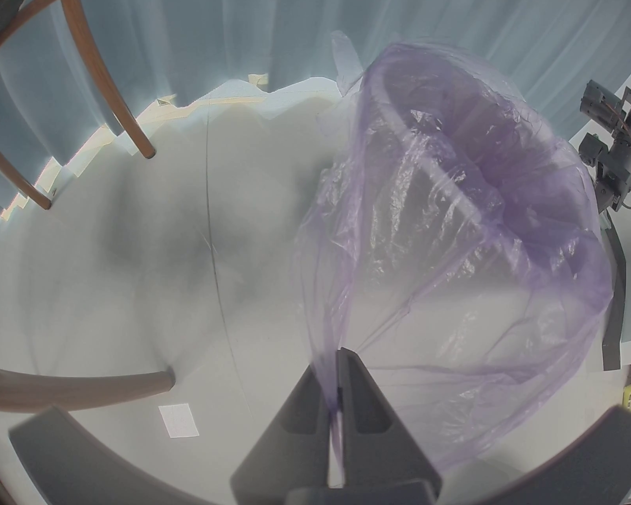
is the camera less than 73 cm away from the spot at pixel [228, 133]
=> yes
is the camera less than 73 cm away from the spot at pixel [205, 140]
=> yes
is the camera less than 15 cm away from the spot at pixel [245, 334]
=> no
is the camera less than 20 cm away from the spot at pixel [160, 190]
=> no
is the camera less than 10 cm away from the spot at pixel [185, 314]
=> no
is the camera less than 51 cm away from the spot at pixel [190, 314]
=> yes
